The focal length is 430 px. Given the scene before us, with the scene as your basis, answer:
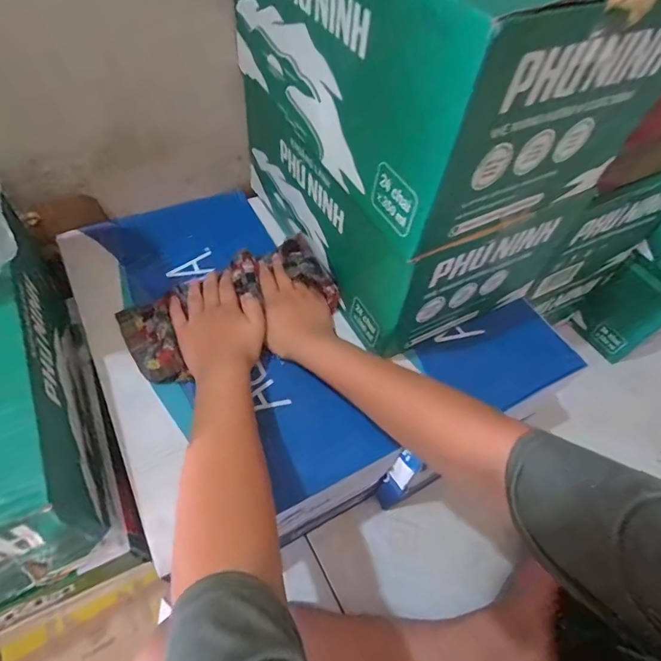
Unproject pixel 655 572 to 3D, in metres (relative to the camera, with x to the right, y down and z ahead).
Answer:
(0.185, 0.137, 0.242)

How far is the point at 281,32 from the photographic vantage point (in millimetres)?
413

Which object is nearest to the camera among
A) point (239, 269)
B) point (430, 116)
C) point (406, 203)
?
point (430, 116)

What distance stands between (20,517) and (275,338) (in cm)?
27.3

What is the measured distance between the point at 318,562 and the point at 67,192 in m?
0.59

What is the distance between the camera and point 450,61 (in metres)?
0.25

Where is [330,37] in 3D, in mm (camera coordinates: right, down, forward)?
(0, -238, 347)

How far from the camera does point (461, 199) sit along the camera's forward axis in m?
0.33

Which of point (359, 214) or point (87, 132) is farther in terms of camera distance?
point (87, 132)

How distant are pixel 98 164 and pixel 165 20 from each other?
189 mm

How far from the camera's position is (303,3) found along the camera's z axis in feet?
1.19

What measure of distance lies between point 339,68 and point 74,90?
1.136 feet

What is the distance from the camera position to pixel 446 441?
0.34 metres

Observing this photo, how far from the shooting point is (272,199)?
62.6 cm

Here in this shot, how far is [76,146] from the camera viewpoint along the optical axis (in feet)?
1.72

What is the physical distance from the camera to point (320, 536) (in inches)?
23.62

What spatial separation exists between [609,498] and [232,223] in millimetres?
542

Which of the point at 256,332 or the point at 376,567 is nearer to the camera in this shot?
the point at 256,332

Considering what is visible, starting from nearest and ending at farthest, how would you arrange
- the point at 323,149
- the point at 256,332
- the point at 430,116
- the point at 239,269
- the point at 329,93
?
the point at 430,116, the point at 329,93, the point at 323,149, the point at 256,332, the point at 239,269

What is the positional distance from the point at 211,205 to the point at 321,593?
55.4 cm

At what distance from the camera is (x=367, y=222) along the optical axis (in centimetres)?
40.2

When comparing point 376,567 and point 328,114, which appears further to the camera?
point 376,567

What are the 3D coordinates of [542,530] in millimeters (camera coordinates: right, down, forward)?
(142, 134, 285)
